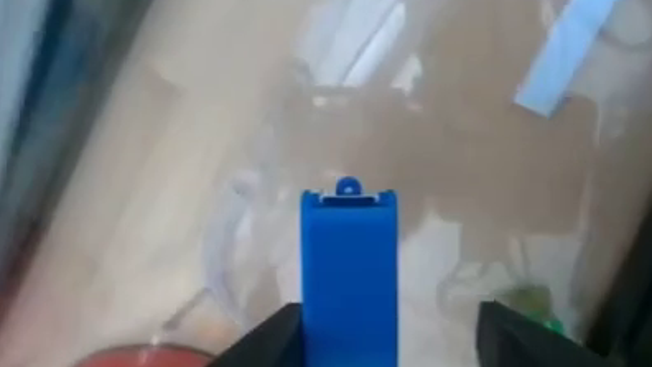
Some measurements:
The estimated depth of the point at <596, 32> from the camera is 11.8cm.
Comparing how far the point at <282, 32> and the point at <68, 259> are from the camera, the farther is the point at <68, 259>.
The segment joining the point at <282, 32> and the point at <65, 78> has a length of 6.4cm.
